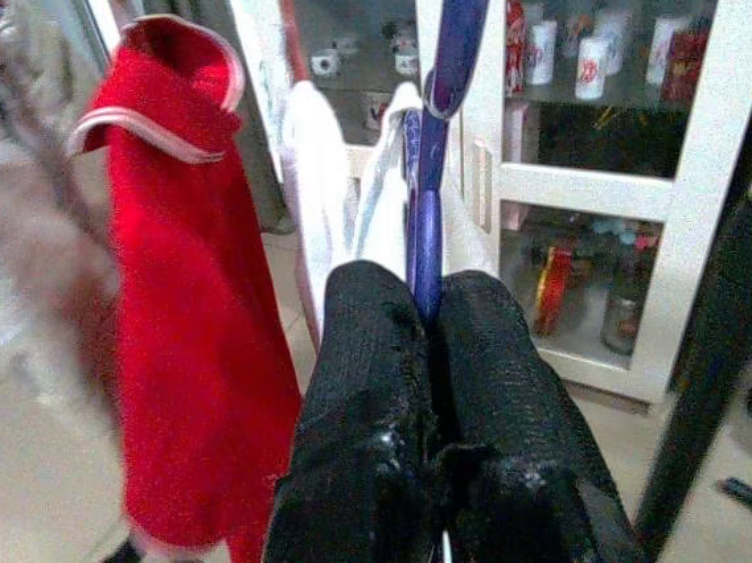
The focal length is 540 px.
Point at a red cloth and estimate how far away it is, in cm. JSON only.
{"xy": [210, 397], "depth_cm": 27.5}
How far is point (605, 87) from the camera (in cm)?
76.9
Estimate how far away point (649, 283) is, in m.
0.857
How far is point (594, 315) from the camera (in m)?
0.965
